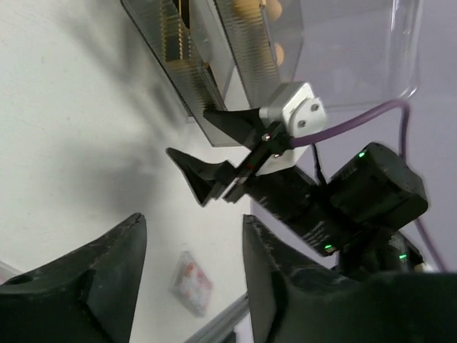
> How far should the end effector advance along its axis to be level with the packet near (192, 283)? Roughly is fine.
0.13 m
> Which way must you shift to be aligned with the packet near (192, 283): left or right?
left
